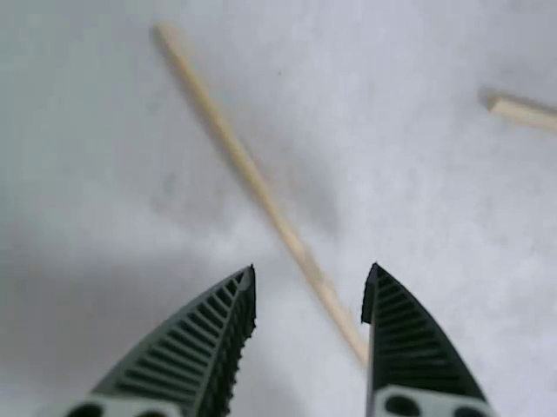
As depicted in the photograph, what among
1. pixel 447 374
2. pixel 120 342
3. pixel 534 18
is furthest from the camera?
pixel 120 342

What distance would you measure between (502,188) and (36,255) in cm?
17.3

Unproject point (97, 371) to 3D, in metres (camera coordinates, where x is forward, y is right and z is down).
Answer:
(0.167, -0.072, 0.071)

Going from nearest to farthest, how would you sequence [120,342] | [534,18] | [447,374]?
[447,374] → [534,18] → [120,342]

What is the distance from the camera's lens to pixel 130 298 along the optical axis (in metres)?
0.16

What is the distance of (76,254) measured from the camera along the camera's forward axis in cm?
15.1

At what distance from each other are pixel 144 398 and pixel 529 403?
0.561 feet

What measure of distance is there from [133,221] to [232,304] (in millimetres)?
59

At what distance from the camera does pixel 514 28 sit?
4.84 inches

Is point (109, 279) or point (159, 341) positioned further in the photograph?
point (109, 279)

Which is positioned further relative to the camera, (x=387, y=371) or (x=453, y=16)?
(x=453, y=16)

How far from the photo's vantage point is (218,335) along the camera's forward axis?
0.10 meters

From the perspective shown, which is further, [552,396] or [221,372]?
[552,396]

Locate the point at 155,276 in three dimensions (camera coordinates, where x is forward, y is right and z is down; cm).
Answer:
(15.3, -4.4, 2.8)

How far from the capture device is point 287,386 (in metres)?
0.17

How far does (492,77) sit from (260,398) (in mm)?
152

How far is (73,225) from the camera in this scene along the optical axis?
147 mm

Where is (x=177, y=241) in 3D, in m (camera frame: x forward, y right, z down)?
(0.149, -0.034, 0.014)

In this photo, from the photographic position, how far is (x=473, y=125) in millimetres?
134

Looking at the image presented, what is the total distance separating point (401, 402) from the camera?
7.5 cm

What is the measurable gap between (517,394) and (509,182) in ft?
0.32

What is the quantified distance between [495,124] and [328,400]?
128 millimetres

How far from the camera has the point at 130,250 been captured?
0.492 feet
